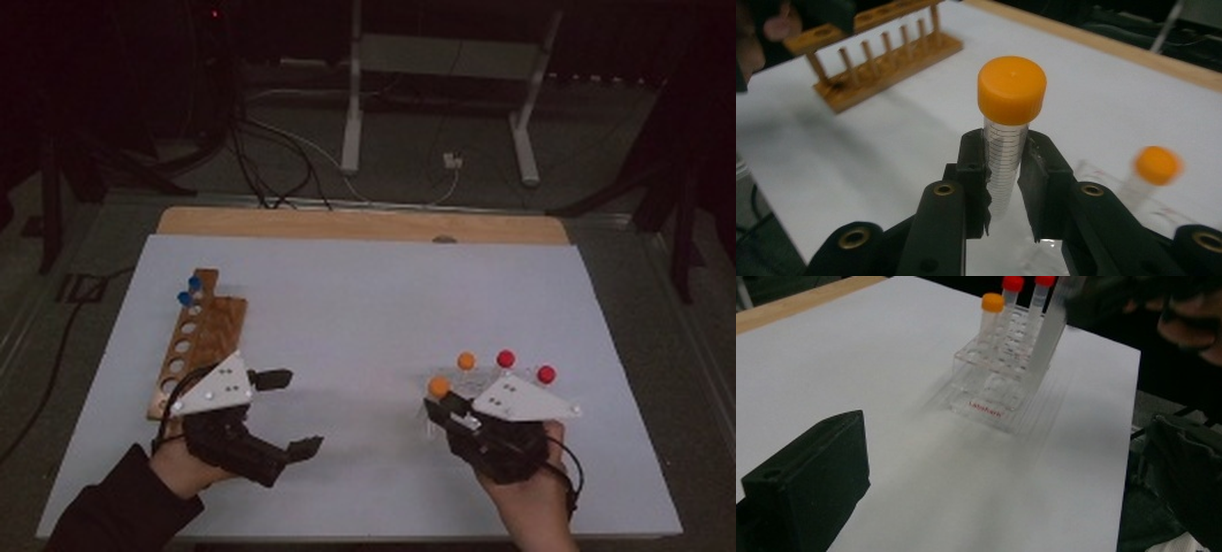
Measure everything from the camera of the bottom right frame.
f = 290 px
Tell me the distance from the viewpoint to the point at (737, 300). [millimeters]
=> 1475 mm.
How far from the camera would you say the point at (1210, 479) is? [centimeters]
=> 7 cm.
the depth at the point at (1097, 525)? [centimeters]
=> 25 cm.
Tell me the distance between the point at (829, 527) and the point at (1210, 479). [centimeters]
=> 9 cm.
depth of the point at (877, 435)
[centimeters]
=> 29 cm.
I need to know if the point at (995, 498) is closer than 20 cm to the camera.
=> No.
